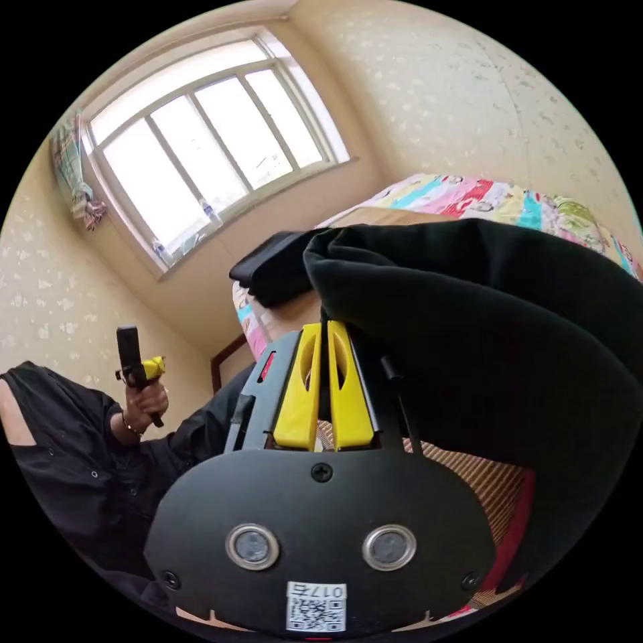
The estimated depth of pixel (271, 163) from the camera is 1126 mm.
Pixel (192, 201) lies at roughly 1010 mm from the camera.
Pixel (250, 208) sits 1078 mm from the camera.
